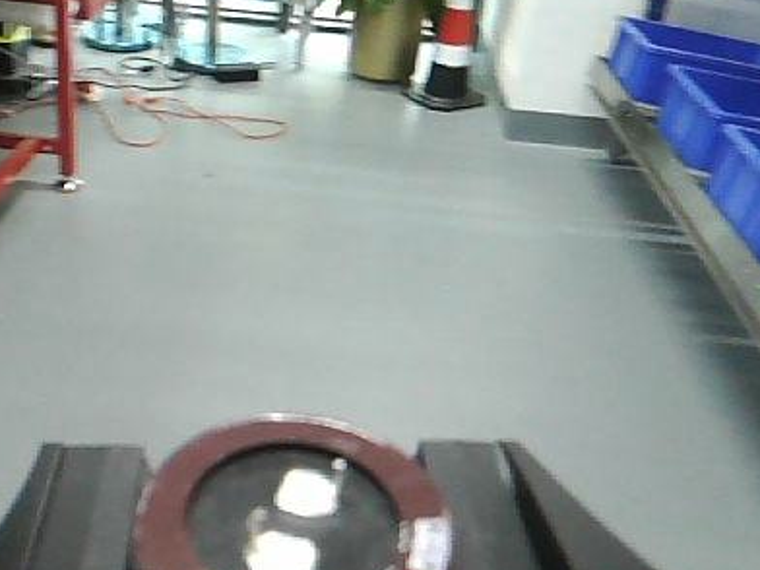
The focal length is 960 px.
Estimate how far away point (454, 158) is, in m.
2.954
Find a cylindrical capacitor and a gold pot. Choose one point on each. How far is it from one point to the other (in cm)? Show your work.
Cylindrical capacitor: at (293, 539), depth ≈ 9.3 cm
Gold pot: at (384, 31), depth ≈ 344.4 cm
Difference across the image ≈ 89.3 cm
Depth difference = 344.4 - 9.3 = 335.1 cm
Distance = √(difference across the image² + depth difference²) = √(89.3² + 335.1²) = 346.8 cm
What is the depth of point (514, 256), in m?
2.432
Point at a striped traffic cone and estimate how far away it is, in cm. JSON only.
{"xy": [444, 94], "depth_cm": 335.4}
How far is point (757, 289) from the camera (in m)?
1.713
